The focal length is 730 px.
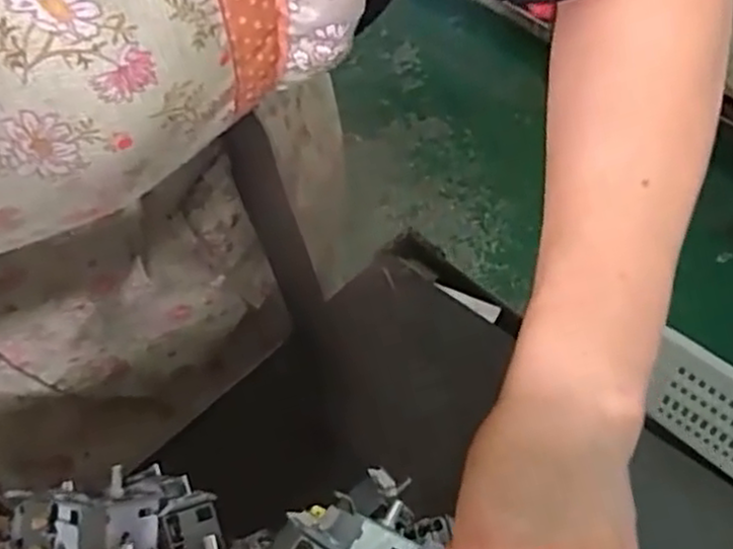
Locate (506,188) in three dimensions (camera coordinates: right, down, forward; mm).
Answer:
(284, -161, 1471)

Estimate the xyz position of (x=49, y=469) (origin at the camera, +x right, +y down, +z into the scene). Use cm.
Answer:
(-22.0, 14.0, 52.5)

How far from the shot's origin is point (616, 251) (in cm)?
28.2

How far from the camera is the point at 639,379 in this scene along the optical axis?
0.27 m

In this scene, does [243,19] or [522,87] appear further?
[522,87]

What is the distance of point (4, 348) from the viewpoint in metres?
0.39

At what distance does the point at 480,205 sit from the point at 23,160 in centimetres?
124.0

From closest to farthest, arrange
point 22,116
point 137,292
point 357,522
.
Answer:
1. point 22,116
2. point 357,522
3. point 137,292

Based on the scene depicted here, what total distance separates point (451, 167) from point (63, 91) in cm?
128.8

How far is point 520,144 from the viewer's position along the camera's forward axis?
1533mm

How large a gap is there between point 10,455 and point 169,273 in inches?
8.32

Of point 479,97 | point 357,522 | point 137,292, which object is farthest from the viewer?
point 479,97

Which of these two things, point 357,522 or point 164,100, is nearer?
point 164,100

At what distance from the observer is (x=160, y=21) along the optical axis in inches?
9.54

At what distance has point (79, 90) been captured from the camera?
24.7cm

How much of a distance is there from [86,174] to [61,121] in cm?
2.3

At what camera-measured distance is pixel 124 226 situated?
14.43 inches

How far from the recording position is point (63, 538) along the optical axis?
33.4 cm

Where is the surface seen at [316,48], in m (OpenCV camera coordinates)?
(-0.016, -0.081, 0.295)

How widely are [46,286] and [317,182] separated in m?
0.23

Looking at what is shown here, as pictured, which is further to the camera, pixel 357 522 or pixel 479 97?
pixel 479 97

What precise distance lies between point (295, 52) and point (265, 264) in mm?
184

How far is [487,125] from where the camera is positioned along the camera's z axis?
1.57 metres
